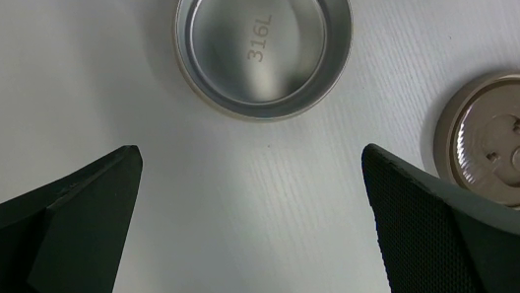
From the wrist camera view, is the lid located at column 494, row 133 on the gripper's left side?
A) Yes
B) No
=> B
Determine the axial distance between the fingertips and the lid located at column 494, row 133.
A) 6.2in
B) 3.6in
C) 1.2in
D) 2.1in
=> B
